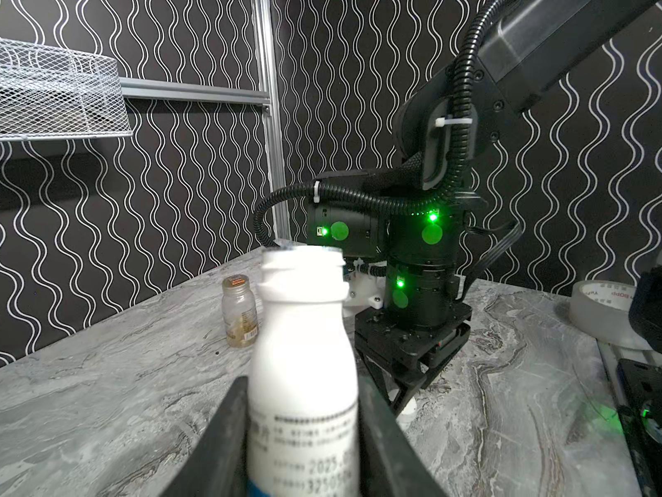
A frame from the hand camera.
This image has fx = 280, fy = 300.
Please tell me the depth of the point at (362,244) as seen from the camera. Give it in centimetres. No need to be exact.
The depth is 23 centimeters.
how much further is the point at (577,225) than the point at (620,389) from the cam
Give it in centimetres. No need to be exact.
Just about 17 centimeters.
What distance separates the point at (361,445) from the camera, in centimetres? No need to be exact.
8 centimeters.
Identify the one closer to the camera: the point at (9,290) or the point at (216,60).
The point at (9,290) is in front.
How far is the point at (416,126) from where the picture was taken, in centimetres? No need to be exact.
It's about 20 centimeters away.
